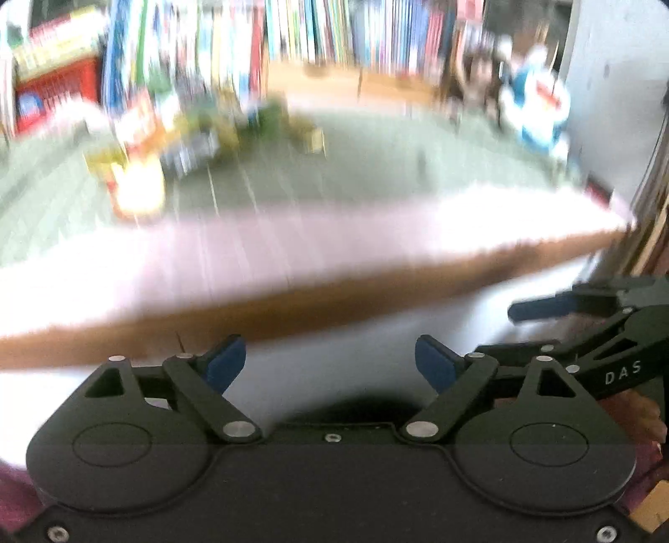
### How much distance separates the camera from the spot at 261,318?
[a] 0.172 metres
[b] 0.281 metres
a

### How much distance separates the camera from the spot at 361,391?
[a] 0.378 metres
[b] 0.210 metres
a

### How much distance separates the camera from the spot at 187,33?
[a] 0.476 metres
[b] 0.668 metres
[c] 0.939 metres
a

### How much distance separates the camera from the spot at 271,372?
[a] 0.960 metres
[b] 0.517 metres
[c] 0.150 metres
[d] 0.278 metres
d

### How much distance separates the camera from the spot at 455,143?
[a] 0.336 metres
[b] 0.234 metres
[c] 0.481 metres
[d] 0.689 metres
c

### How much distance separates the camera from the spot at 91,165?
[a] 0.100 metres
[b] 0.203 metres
b

